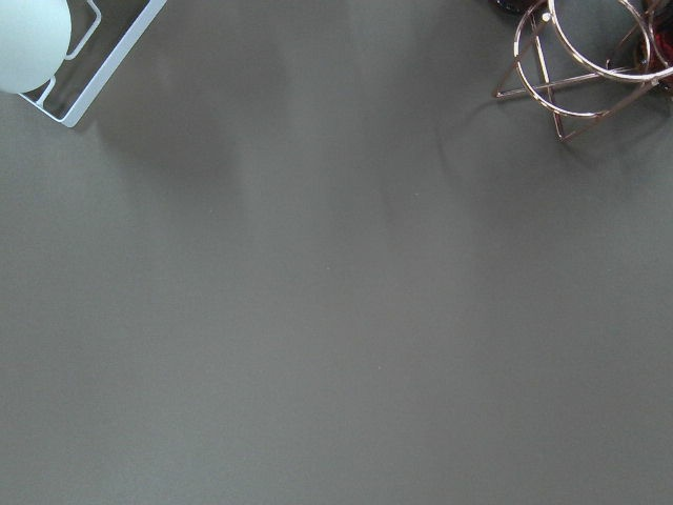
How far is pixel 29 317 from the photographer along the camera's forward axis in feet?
1.234

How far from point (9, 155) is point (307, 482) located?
0.342 meters

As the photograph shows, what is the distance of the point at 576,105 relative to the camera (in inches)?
14.51

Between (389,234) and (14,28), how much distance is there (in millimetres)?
262

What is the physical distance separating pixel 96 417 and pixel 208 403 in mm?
87

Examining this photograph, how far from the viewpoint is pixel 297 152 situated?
1.229 feet

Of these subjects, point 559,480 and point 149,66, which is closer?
point 559,480

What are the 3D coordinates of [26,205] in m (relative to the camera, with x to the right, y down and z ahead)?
(-0.242, -0.039, 0.381)

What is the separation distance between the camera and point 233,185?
37.5cm

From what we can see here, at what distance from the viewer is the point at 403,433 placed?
0.361 metres

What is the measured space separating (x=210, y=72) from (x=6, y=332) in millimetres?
256

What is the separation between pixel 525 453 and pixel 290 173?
27.1 centimetres

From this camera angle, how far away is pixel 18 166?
15.07 inches

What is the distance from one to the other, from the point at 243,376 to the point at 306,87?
0.738 ft

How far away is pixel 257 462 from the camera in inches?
14.33

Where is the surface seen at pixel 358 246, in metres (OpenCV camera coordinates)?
(0.016, -0.007, 0.369)

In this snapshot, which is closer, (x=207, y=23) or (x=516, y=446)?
(x=516, y=446)

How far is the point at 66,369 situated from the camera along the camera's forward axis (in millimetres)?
373

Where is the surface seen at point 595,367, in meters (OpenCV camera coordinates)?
(0.190, 0.082, 0.358)

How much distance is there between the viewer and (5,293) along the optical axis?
1.240 ft
